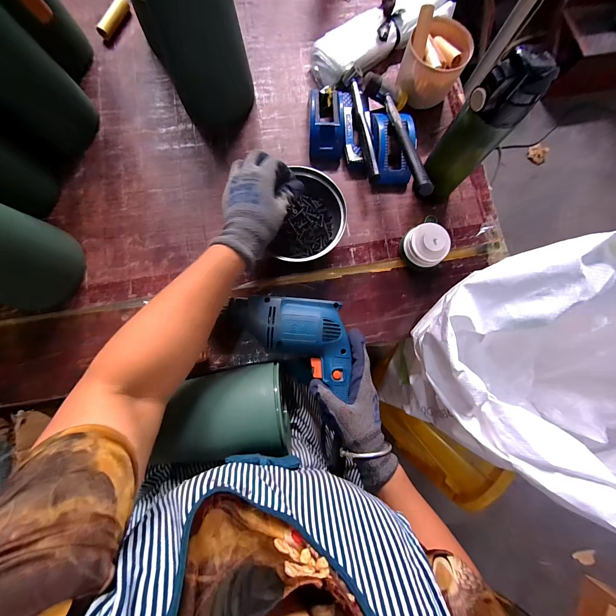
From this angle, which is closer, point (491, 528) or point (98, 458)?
point (98, 458)

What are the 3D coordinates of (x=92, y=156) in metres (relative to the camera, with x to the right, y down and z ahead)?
(-0.378, -0.266, 0.482)

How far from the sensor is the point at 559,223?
4.384 feet

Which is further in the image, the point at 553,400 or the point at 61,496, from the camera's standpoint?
the point at 553,400

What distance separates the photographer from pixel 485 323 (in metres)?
0.311

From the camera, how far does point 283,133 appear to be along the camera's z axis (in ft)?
1.672

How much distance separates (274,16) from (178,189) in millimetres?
426

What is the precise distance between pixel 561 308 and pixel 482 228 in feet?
0.922

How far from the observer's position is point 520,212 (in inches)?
59.00

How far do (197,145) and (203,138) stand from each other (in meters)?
0.017

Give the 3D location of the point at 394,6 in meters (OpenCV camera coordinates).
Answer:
(0.160, -0.558, 0.507)

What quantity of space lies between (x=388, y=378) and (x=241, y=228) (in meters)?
0.441

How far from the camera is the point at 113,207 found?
1.533 feet

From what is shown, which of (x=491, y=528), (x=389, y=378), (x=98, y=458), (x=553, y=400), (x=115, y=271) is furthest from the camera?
(x=491, y=528)

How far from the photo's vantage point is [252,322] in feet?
1.275

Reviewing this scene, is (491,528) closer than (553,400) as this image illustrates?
No

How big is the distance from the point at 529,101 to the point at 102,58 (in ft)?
2.322

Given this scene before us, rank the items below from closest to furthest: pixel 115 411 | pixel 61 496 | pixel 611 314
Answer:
1. pixel 61 496
2. pixel 115 411
3. pixel 611 314

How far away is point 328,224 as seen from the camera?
0.455 meters

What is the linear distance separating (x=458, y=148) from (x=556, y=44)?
5.932 feet

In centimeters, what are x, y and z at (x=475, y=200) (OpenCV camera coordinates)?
(30.9, -19.7, 50.5)

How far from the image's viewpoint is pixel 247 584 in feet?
0.530

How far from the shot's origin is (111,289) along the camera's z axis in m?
0.444
